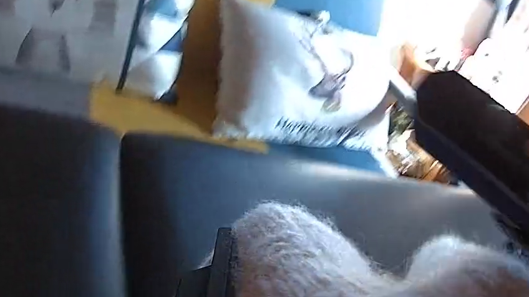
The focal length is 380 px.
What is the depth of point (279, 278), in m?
0.09
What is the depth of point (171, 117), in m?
0.75
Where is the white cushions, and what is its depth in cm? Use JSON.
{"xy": [289, 74], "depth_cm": 79.5}
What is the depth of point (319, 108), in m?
0.84
